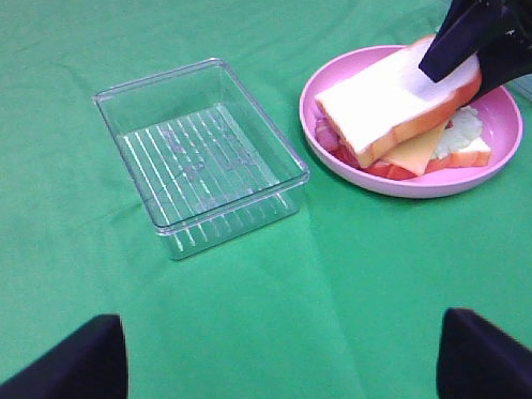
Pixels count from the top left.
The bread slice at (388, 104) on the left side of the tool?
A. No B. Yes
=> A.
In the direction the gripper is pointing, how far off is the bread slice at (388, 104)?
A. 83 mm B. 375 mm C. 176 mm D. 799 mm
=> B.
